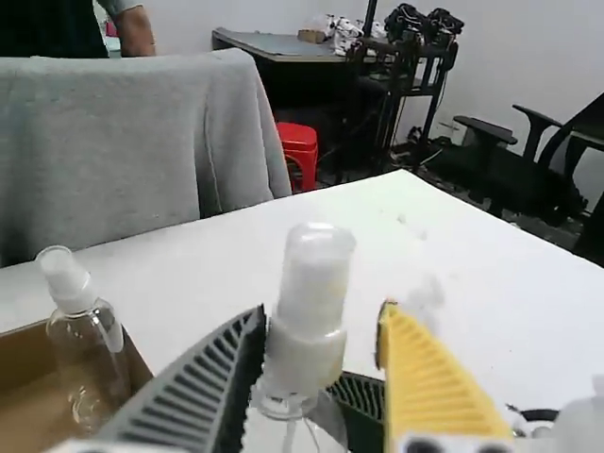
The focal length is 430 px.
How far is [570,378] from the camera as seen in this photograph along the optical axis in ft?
1.27

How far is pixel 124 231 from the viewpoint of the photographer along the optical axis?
0.49m

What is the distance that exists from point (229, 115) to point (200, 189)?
10.1cm

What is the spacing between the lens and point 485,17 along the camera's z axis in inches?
95.81

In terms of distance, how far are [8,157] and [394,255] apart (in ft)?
1.36

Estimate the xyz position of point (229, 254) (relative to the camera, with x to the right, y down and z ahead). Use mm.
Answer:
(-84, 31, 487)

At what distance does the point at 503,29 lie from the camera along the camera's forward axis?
2.35 m

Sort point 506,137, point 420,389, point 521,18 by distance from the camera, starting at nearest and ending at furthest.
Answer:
point 420,389
point 506,137
point 521,18

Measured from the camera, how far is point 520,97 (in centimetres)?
232.3

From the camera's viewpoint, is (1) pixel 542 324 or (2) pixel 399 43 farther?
(2) pixel 399 43

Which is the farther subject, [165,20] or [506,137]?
[165,20]

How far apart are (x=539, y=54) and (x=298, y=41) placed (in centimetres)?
129.0

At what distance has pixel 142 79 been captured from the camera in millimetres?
434

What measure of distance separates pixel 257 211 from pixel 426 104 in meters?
2.32

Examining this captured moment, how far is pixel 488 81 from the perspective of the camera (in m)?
2.49

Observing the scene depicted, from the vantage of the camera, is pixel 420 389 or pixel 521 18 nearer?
pixel 420 389

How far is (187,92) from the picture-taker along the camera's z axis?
1.550ft

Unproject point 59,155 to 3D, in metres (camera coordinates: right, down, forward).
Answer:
(-0.233, -0.069, 0.409)

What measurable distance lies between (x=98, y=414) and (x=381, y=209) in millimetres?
441

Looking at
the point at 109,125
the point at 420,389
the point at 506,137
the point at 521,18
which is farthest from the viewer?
the point at 521,18

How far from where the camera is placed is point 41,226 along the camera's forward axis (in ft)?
1.41

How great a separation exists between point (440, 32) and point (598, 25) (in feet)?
2.28

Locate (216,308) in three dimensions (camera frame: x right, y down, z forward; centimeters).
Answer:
(-8.4, 7.8, 41.2)
